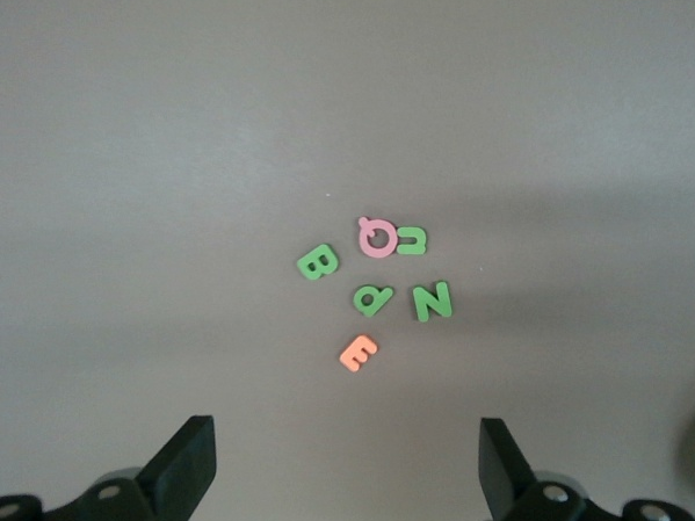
Please state the horizontal and vertical adjustment that aligns the gripper's axis with the green letters at column 383, row 295.
Answer:
Right: 1.7 centimeters, up: 2.3 centimeters.
Depth of the green letters at column 383, row 295 from the viewer?
Answer:
Approx. 39.2 centimeters.
